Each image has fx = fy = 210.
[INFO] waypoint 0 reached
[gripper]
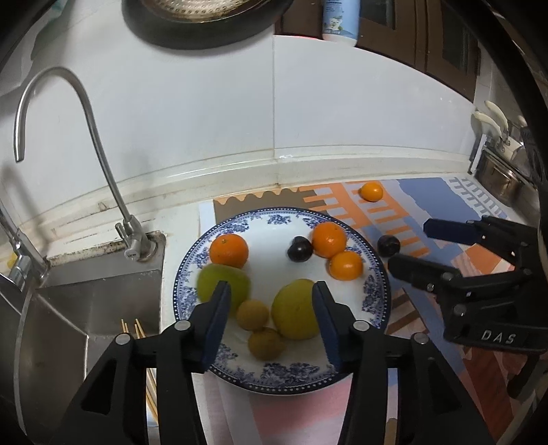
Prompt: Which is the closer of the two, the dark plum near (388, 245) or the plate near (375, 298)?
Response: the plate

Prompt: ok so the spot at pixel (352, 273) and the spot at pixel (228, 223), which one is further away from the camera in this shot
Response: the spot at pixel (228, 223)

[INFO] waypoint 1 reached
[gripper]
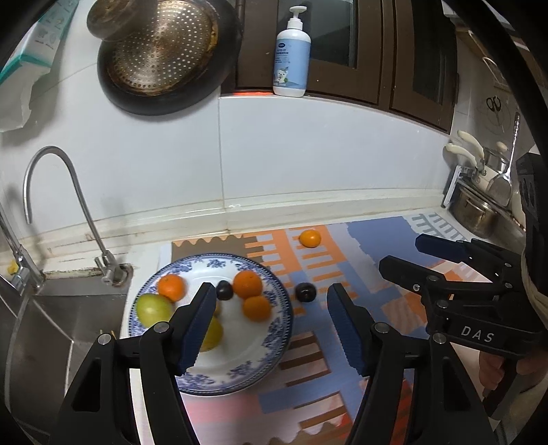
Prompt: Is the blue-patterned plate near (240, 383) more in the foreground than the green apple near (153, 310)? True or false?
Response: true

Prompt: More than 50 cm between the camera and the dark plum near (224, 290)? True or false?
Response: false

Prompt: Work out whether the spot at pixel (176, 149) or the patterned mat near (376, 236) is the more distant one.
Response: the patterned mat near (376, 236)

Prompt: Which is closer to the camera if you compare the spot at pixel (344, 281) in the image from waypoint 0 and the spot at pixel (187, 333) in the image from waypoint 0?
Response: the spot at pixel (187, 333) in the image from waypoint 0

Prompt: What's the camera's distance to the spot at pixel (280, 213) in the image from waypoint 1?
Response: 41.2 cm

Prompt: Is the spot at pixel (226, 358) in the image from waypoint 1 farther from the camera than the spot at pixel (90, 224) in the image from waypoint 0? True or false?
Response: false

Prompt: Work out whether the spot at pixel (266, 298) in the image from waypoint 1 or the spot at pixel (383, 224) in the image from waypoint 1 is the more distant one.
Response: the spot at pixel (383, 224) in the image from waypoint 1

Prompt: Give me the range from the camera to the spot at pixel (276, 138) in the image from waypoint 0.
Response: 30.2 cm

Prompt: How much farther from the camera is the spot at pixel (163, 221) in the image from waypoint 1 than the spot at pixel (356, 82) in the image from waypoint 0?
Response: 9.6 cm

